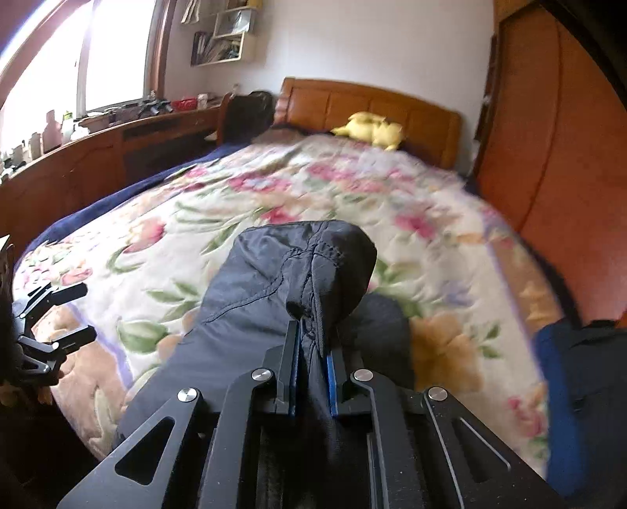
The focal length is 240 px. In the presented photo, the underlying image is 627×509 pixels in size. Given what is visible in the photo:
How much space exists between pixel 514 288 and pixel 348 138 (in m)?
1.427

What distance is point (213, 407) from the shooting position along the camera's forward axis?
2.50 inches

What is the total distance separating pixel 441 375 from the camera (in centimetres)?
31.1

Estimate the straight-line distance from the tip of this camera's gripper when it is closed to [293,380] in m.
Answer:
0.054

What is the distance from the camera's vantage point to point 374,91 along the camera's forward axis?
137.1 cm

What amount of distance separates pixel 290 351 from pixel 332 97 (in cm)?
187.3

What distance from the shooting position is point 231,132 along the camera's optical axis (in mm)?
1157

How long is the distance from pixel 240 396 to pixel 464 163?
78.10 inches

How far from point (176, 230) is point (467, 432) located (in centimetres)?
69.9

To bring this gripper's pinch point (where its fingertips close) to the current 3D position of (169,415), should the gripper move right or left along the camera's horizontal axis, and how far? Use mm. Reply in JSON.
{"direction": "left", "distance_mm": 44}

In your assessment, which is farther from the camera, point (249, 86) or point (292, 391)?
point (249, 86)

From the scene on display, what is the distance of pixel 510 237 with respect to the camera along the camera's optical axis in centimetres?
64.5

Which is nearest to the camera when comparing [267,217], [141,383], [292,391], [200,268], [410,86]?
[292,391]

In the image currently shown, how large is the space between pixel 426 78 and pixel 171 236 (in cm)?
186.1

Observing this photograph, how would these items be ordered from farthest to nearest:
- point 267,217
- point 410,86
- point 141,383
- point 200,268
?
point 410,86
point 267,217
point 200,268
point 141,383

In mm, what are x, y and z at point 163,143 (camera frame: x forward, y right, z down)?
(1150, -913, -747)

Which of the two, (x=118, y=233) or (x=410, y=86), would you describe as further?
(x=410, y=86)

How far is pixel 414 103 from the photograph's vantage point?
52.20 inches

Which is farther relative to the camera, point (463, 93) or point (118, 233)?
point (463, 93)

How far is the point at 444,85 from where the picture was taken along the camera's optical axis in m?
1.188

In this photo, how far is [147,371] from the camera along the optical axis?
0.880 feet

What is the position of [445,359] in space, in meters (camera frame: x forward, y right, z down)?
(0.337, 0.223, 0.158)

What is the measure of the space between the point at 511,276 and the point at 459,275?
16.7 centimetres

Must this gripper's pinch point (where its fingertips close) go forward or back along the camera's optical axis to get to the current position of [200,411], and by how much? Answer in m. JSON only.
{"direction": "back", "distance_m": 0.069}

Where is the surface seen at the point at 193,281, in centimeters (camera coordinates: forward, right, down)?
(44.2, -23.4, 3.5)

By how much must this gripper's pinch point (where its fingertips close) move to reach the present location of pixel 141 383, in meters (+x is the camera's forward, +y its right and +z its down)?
(0.121, -0.243, 0.133)

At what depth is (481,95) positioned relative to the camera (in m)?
1.113
